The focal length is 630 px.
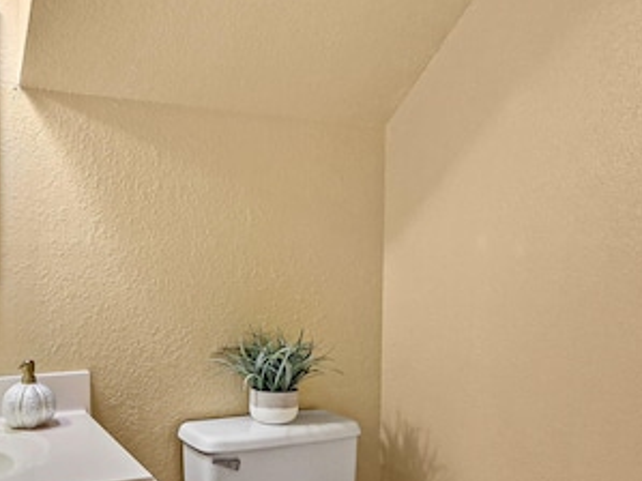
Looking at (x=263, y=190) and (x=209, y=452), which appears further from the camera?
(x=263, y=190)

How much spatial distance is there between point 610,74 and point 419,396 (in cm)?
94

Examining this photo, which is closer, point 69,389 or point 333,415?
point 69,389

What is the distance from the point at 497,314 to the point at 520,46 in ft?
2.08

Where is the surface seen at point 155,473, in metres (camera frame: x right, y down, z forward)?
(-0.44, 0.62, 1.60)

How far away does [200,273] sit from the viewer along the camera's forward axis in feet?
5.50

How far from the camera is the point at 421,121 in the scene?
1.86 meters

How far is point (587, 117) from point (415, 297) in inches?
26.2

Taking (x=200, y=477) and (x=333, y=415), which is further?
(x=333, y=415)

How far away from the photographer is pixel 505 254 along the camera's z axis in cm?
160

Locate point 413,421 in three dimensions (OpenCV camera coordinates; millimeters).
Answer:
(253, 525, 1863)

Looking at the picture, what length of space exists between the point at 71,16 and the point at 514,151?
1.06 metres

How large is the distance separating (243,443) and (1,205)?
0.82 m

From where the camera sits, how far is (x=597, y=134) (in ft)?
4.66

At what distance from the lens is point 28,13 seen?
1.32 meters

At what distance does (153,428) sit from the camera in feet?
5.24

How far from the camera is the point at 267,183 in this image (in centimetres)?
179

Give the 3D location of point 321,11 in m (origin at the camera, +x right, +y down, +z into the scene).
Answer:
(-0.01, -0.56, 1.59)

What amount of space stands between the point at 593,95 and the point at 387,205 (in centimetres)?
68

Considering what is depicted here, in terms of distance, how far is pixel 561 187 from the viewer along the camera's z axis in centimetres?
148

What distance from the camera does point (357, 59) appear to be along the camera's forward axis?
174 cm
